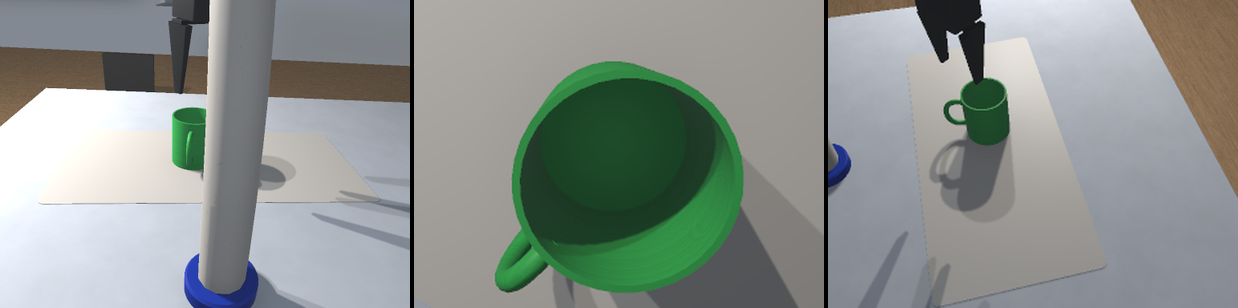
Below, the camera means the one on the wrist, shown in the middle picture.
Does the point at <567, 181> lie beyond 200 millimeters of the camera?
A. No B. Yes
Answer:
B
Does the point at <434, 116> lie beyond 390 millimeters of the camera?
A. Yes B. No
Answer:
B
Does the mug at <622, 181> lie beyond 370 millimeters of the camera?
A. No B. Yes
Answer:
A
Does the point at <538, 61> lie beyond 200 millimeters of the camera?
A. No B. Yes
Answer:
B
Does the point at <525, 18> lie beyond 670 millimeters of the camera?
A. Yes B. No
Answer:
B
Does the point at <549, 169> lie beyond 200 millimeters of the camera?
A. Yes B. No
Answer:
A
